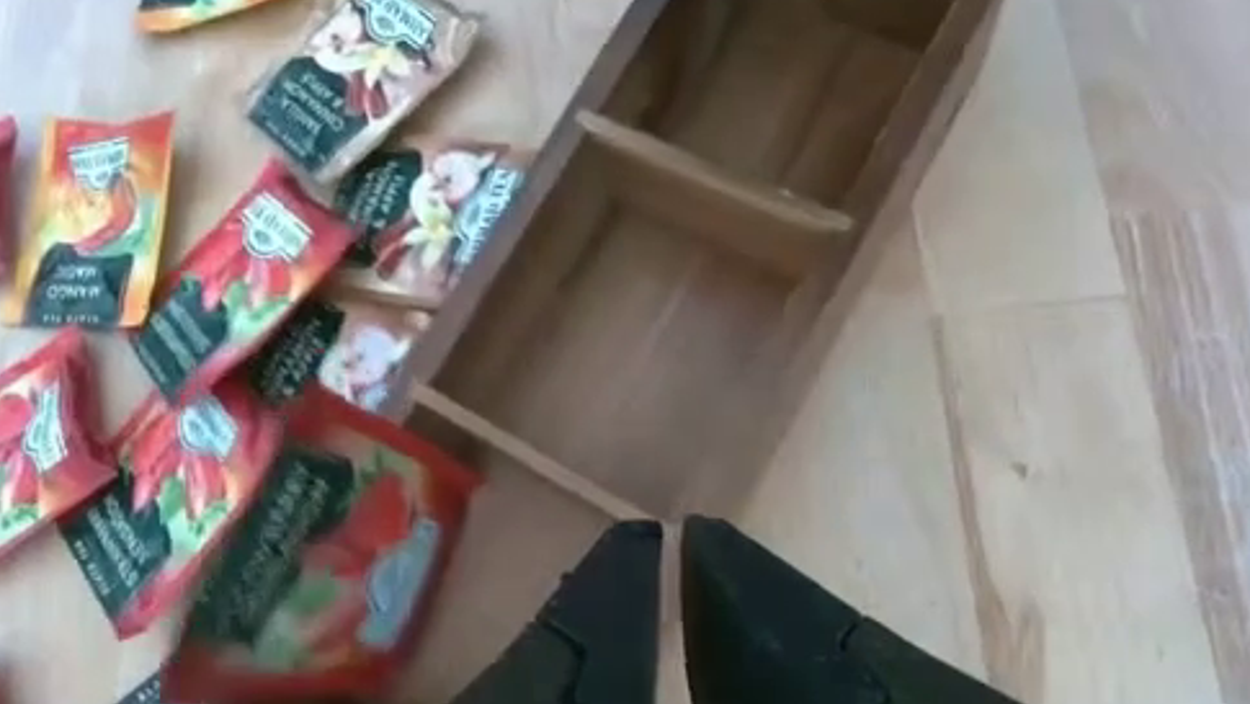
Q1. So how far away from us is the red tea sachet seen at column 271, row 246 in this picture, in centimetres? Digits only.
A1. 26.4

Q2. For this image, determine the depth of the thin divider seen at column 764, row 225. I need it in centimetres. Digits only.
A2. 20.1

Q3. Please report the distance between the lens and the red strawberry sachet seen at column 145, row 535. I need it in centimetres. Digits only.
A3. 24.6

